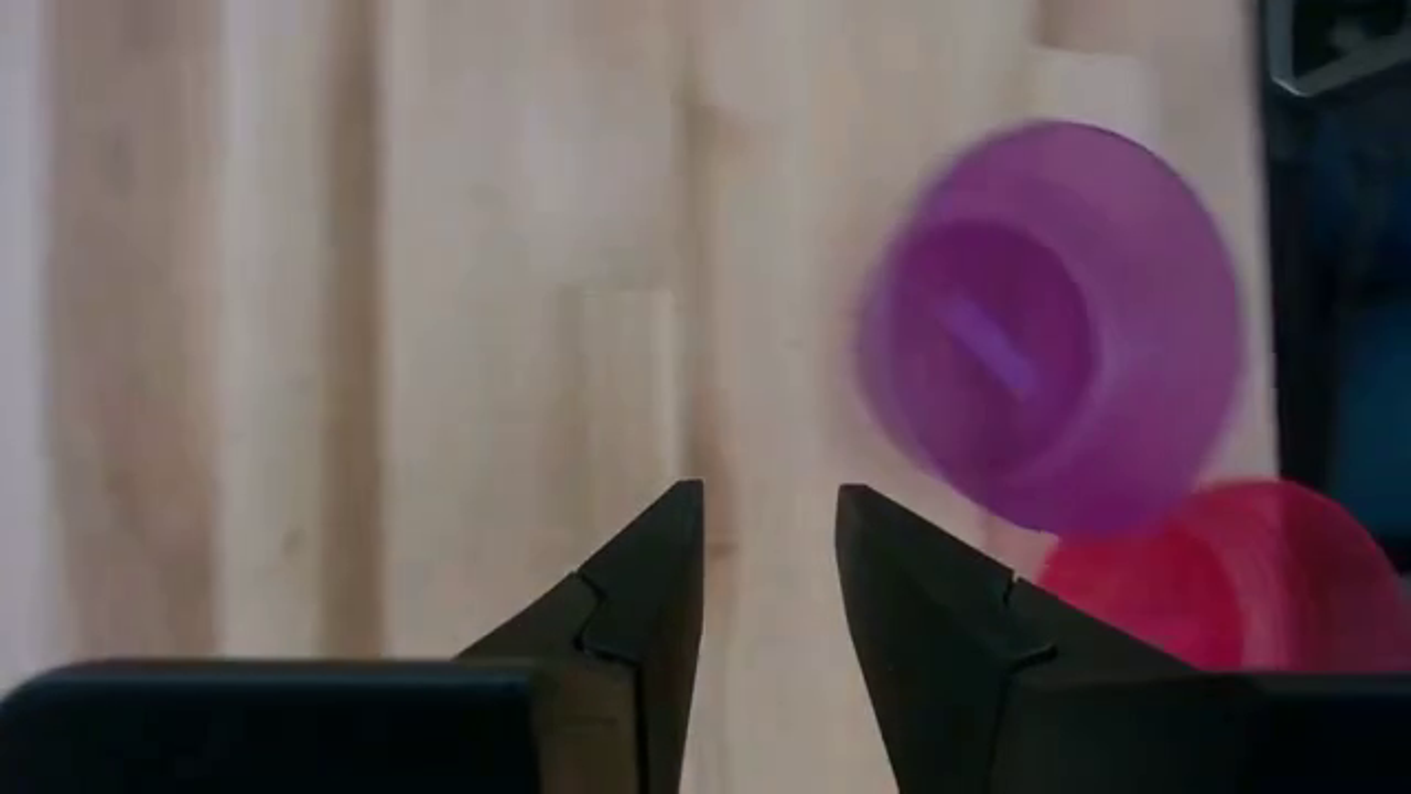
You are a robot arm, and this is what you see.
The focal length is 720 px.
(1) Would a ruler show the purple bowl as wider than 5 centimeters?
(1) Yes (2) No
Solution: (1) Yes
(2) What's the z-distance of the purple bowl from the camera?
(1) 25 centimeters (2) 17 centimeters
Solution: (1) 25 centimeters
